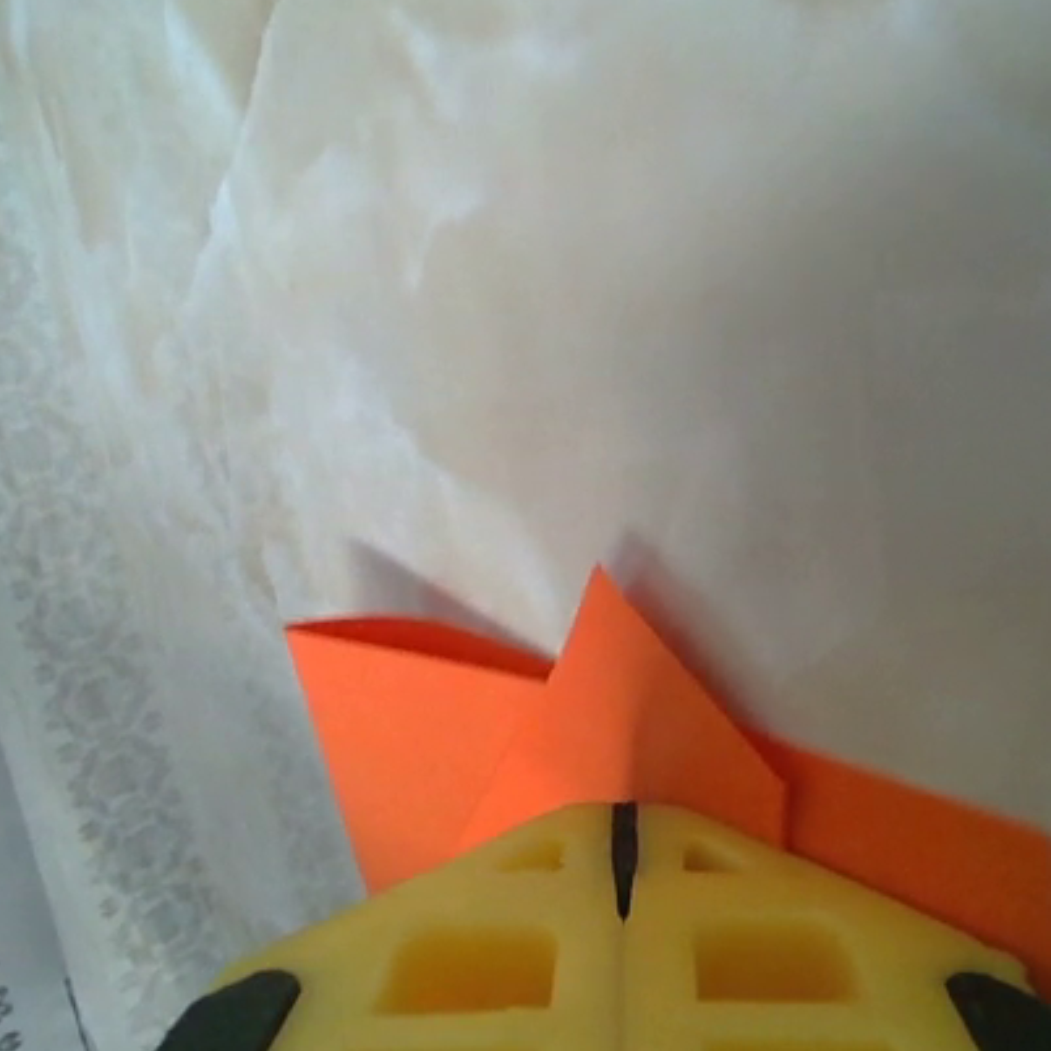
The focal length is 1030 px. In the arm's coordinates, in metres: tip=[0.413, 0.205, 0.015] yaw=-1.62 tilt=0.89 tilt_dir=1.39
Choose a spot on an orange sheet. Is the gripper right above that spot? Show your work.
Orange sheet: at (456, 735)
Spot straight below the gripper: (656, 844)
Offset right in the picture ≈ -0.032 m
Offset up in the picture ≈ -0.004 m
Picture right, in the arm's axes = (cos(yaw), sin(yaw)) = (cos(-1.62), sin(-1.62)) = (-0.049, -0.999)
Picture up, in the arm's axes = (-sin(yaw), cos(yaw)) = (0.999, -0.049)
Move = offset right × picture right + offset up × picture up = -0.032 × (-0.049, -0.999) + (-0.004) × (0.999, -0.049) = (-0.002, 0.032) m
New position = tip + move = (0.413, 0.205) + (-0.002, 0.032) = (0.411, 0.237) m
Length of the move = √((-0.002)² + 0.032²) = 0.032 m
Lined up (within 0.02 m)? 0.032 ≥ 0.02, so no
